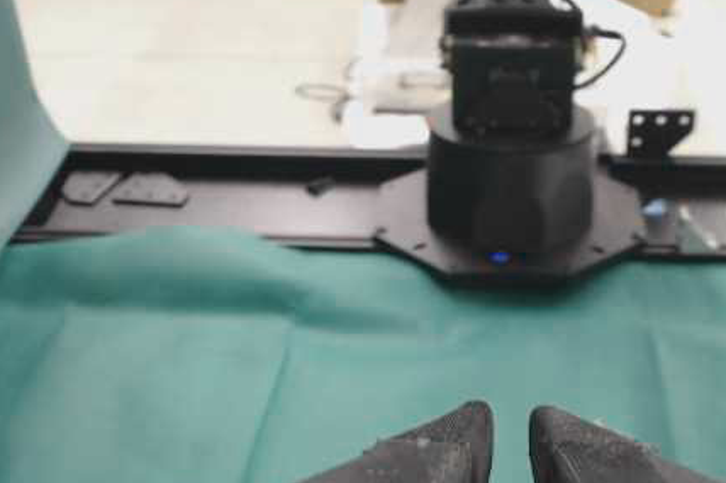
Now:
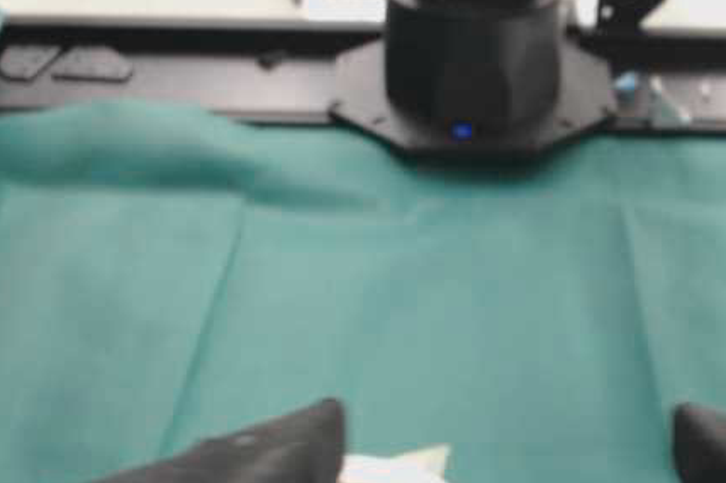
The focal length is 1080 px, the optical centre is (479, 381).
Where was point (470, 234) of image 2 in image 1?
[507, 356]
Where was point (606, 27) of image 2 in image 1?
[636, 156]
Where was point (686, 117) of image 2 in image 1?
[713, 243]
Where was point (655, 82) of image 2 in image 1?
[683, 209]
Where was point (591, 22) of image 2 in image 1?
[621, 151]
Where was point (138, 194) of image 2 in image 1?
[192, 315]
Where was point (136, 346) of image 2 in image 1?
[189, 462]
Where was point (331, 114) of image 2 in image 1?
[375, 240]
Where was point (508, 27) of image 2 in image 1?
[543, 161]
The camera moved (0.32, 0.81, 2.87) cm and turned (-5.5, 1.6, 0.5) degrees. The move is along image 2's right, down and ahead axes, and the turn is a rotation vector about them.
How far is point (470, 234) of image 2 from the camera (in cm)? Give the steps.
In image 1: (507, 356)
Lens distortion: small
Corrected for the turn = (507, 356) rotated by (5.5, -1.6, -0.5) degrees = (476, 252)
Shift in y = 252 - 234 = 18 px
Pixels from centre = 252 - 381 = -129 px
Depth = (focal length × move down - pixels from centre × move ahead) / shift = (1080 × 0.81 - (-129) × 2.87) / 18 = (874.8 - (-370.23)) / 18 = 1245.03 / 18 = 69.2 cm
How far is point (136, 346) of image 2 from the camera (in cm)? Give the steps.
In image 1: (189, 462)
Lens distortion: small
Corrected for the turn = (189, 462) rotated by (5.5, -1.6, -0.5) degrees = (157, 361)
Shift in x = 157 - 136 = 21 px
Pixels from centre = 157 - 479 = -322 px
Depth = (focal length × move right - pixels from centre × move ahead) / shift = (1080 × 0.32 - (-322) × 2.87) / 21 = (345.6 - (-924.14)) / 21 = 1269.74 / 21 = 60.5 cm
